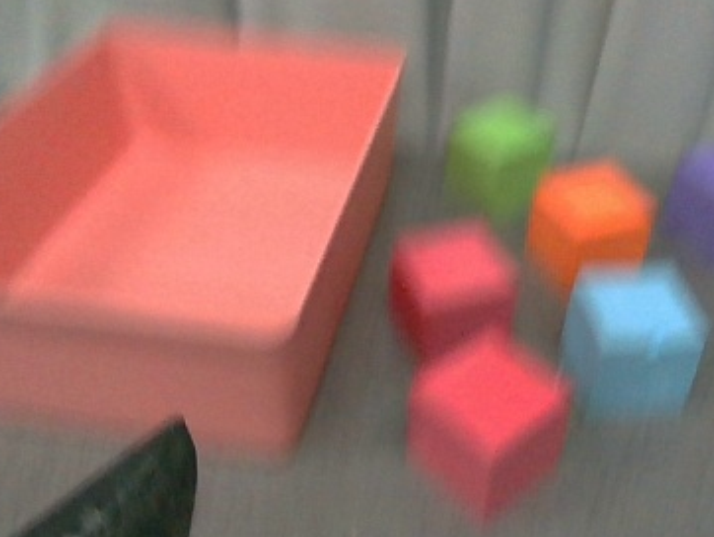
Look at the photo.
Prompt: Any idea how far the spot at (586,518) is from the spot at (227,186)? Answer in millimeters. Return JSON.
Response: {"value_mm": 390}

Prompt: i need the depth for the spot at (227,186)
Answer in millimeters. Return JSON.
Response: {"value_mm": 647}

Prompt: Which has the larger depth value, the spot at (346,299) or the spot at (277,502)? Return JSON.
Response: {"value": "spot at (346,299)"}

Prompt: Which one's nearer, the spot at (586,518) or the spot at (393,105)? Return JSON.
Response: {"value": "spot at (586,518)"}

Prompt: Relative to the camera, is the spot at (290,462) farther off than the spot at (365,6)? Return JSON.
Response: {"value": false}

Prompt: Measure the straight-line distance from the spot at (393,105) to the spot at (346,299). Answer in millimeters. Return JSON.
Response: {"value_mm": 169}

